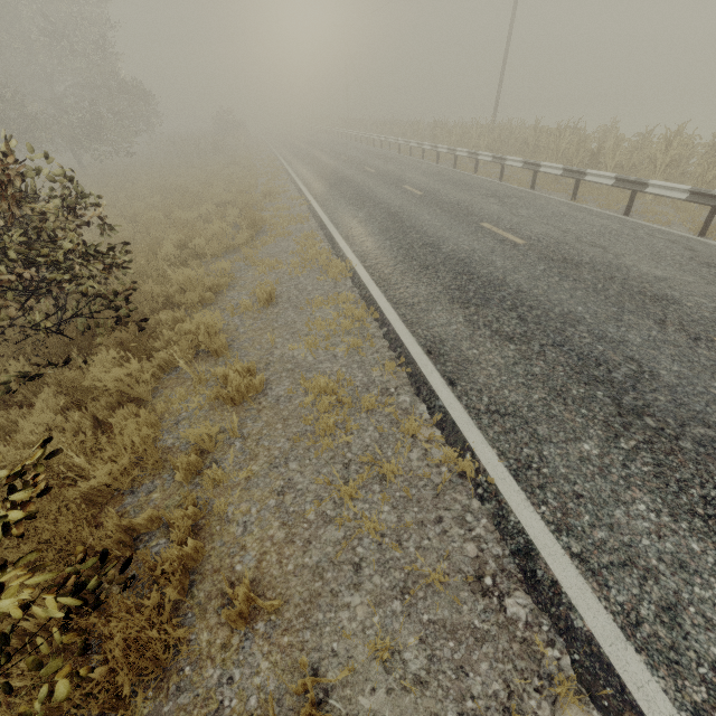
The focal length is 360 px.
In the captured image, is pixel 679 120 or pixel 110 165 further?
pixel 679 120

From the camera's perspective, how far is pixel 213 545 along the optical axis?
310cm

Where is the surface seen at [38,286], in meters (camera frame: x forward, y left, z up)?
(5.48, 4.89, 1.09)

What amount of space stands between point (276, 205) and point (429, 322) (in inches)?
394

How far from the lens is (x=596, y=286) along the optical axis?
5.93 meters

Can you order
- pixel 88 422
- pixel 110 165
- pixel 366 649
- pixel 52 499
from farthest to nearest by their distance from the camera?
pixel 110 165 > pixel 88 422 > pixel 52 499 > pixel 366 649

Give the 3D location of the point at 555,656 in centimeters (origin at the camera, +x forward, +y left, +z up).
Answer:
(231, -128, -193)

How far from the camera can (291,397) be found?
4.61m

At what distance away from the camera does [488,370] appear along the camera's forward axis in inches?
176

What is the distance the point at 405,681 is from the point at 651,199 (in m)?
14.3

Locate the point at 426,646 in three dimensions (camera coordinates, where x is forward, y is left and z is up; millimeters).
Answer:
(2430, -467, -1955)

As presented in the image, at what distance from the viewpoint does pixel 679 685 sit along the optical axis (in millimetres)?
2066

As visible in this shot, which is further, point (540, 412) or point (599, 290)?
point (599, 290)

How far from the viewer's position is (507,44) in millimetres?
21453

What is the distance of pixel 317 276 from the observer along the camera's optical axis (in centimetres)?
747

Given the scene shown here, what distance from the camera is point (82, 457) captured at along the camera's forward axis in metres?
3.65

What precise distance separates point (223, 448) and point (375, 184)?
13.6m

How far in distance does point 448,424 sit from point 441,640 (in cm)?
194

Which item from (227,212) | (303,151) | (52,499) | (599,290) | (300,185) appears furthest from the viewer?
(303,151)

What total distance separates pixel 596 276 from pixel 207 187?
50.4 ft

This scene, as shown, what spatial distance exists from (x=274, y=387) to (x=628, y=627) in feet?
13.2

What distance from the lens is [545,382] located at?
165 inches

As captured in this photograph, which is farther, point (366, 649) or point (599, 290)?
point (599, 290)
